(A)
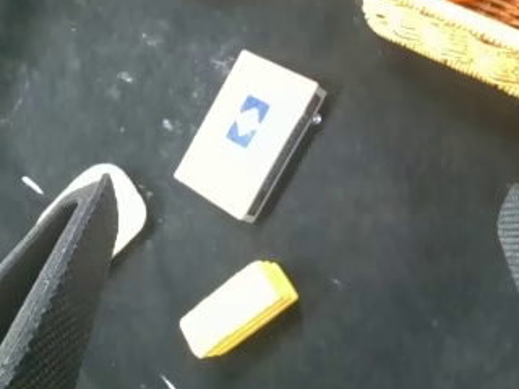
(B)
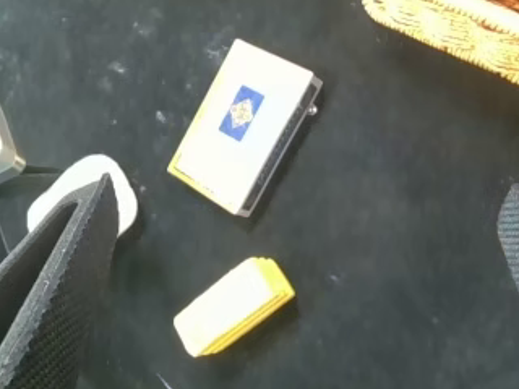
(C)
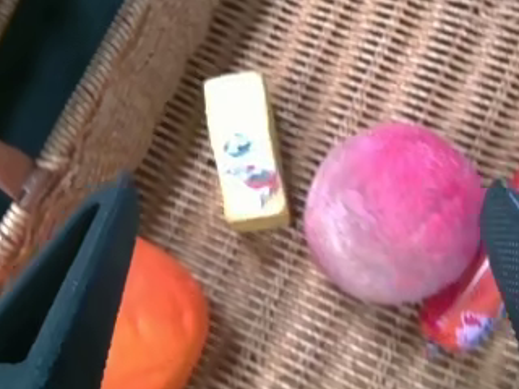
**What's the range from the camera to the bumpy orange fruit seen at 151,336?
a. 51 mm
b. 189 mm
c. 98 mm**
b. 189 mm

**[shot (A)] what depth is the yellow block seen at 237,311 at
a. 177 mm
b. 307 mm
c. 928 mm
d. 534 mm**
b. 307 mm

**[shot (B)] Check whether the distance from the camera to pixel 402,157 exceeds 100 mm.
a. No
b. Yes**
b. Yes

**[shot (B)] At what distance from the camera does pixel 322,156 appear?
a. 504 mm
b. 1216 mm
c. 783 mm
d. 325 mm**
d. 325 mm

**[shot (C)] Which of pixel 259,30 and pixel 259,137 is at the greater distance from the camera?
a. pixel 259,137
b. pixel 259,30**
b. pixel 259,30

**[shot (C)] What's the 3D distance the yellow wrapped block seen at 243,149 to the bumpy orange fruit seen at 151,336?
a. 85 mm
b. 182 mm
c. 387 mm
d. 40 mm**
a. 85 mm

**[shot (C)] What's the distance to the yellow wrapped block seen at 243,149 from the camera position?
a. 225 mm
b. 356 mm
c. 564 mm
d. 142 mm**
a. 225 mm

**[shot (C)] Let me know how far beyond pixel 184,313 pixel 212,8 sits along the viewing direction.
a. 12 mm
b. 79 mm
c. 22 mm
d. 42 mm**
b. 79 mm

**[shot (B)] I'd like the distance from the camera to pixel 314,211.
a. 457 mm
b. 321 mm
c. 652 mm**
b. 321 mm

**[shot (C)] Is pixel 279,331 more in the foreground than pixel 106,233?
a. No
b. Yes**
a. No

